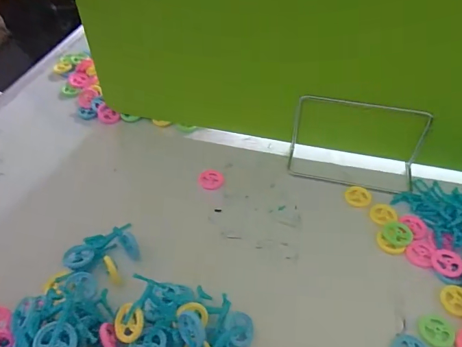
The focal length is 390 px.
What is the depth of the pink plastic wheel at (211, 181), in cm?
47.1
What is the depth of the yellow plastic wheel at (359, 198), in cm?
45.2
